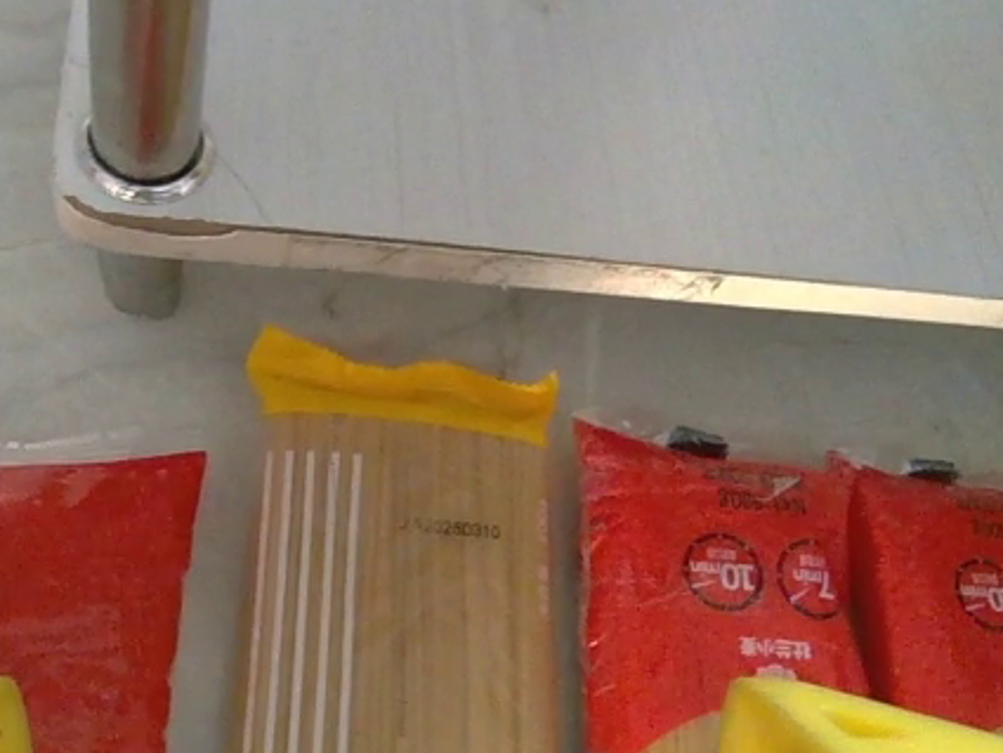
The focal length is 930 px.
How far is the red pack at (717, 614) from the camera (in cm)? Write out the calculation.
True span ≈ 7.2 cm
Endpoints: (585, 619), (849, 611)
Apparent span = √((849 − 585)² + (619 − 611)²) = 264 px
Depth = focal length × true span ÷ apparent span = 930 × 7.2 ÷ 264 = 25.4 cm
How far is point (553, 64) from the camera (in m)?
0.263
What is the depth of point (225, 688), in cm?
23.5
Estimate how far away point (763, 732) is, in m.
0.083
